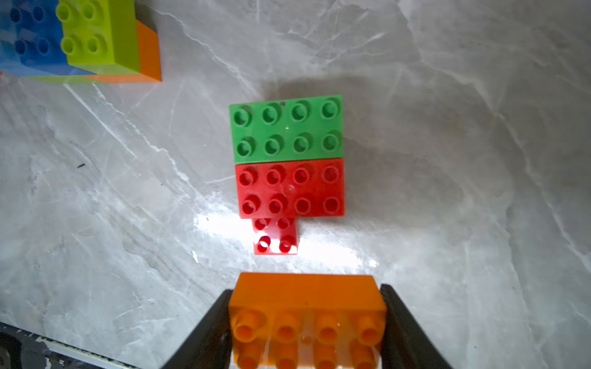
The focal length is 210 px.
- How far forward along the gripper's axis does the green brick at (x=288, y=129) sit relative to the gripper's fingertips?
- The green brick at (x=288, y=129): 0.055 m.
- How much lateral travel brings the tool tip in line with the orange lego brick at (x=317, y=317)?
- That's 0.009 m right.
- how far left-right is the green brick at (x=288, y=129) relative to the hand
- Estimate: 0.004 m left.
